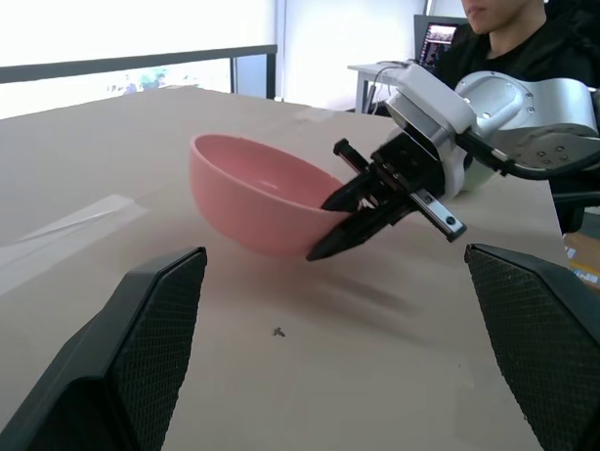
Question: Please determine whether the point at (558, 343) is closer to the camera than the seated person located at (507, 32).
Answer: Yes

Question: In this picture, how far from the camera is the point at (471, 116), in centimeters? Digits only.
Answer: 22.5

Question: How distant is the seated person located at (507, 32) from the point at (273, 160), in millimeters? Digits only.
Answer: 842

